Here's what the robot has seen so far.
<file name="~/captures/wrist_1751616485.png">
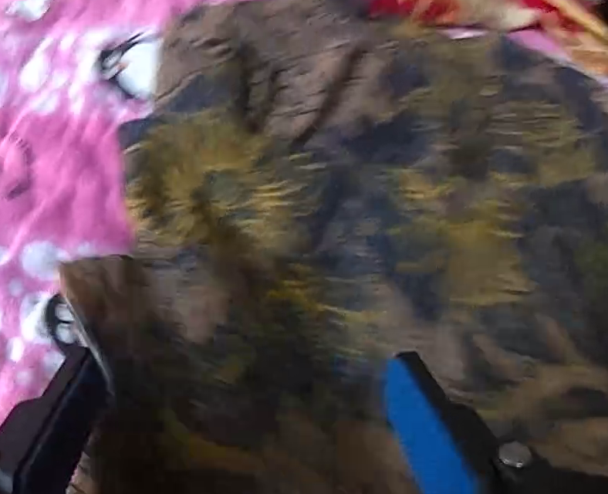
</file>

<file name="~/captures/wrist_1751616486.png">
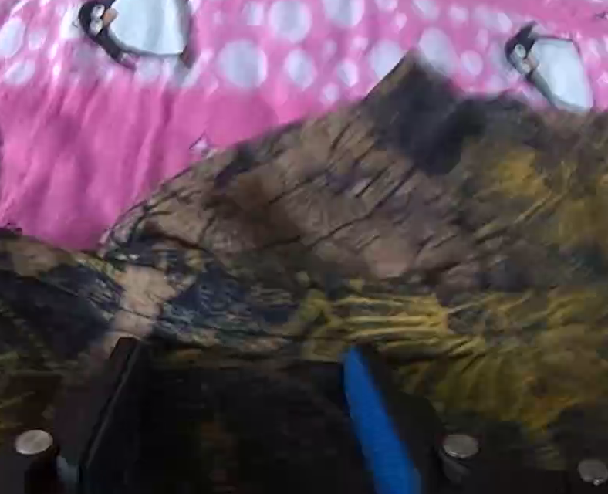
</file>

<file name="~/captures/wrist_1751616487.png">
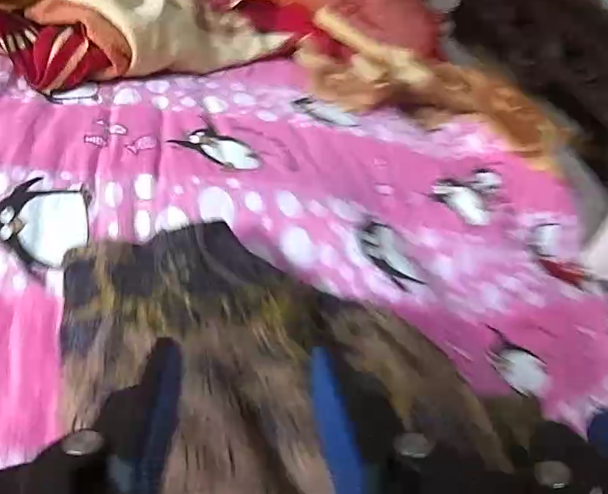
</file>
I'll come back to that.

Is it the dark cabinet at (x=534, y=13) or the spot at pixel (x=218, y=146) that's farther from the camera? The dark cabinet at (x=534, y=13) is more distant.
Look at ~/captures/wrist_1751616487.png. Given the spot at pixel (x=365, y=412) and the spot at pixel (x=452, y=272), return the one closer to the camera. The spot at pixel (x=365, y=412) is in front.
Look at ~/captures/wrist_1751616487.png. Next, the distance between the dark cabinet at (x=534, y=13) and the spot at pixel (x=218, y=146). It comes to 43.1 inches.
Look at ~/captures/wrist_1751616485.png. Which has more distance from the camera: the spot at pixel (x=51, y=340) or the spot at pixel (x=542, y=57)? The farther one is the spot at pixel (x=542, y=57).
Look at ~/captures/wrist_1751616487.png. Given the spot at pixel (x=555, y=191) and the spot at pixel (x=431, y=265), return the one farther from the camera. The spot at pixel (x=555, y=191) is further.
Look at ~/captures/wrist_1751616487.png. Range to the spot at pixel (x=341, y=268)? 9.8 inches.
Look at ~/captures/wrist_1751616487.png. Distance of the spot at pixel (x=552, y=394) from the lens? It's about 11.0 inches away.
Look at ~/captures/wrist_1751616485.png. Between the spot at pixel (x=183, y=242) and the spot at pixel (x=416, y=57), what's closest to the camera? That would be the spot at pixel (x=183, y=242).
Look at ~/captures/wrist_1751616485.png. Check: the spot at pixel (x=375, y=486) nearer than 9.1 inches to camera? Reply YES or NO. YES.
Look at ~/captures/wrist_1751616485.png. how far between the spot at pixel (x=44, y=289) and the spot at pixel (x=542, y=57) Roughly 14.5 inches in a straight line.
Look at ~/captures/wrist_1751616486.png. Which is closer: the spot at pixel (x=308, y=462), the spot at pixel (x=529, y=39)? The spot at pixel (x=308, y=462) is closest.
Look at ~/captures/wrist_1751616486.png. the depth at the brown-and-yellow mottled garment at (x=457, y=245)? It's 5.7 inches away.
